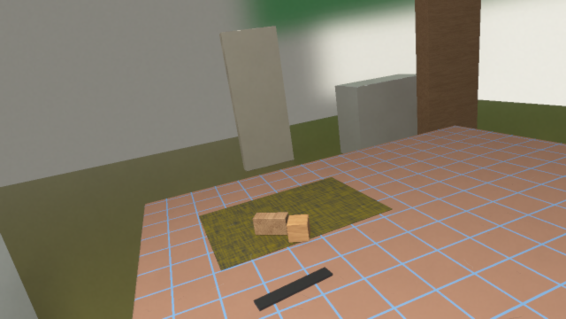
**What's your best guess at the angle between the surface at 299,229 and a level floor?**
90°

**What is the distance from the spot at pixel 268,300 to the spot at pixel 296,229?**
135 millimeters

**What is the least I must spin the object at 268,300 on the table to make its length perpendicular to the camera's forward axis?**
28°

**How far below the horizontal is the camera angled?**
17°

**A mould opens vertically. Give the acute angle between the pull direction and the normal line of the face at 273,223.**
89°

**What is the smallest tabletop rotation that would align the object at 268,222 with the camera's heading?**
73°

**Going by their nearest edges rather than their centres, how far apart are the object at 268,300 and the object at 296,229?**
72 millimeters

